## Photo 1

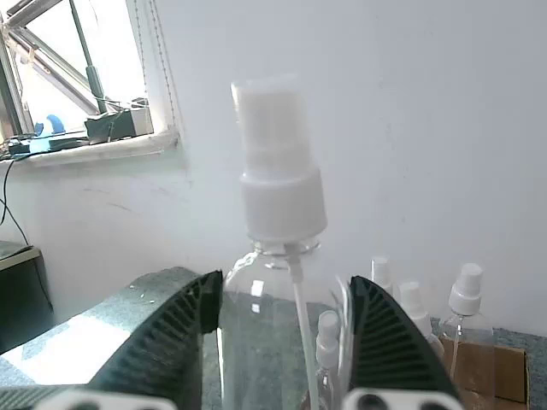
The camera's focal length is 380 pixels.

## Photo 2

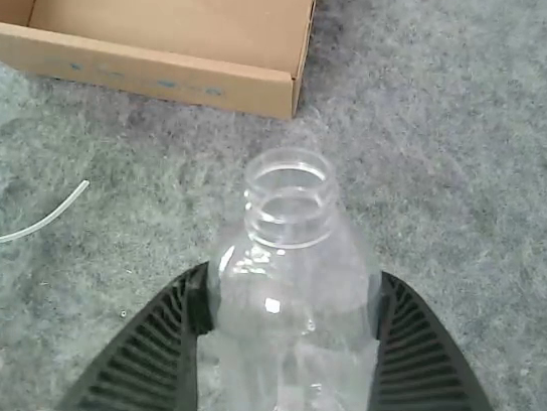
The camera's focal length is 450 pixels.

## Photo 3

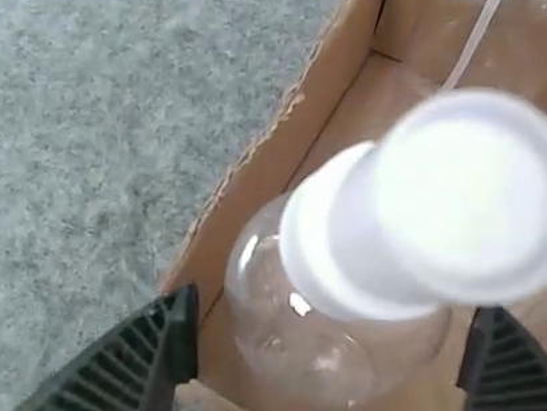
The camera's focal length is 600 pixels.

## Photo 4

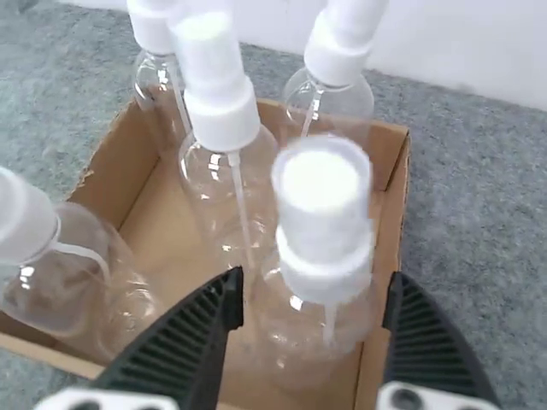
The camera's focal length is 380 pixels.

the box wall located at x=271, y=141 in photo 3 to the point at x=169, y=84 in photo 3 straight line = 8 cm
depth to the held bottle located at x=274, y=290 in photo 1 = 11 cm
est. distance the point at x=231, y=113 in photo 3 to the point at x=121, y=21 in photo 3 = 7 cm
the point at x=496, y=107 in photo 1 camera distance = 39 cm
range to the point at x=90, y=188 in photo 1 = 89 cm
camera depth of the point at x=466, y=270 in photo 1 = 30 cm
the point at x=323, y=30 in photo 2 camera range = 26 cm
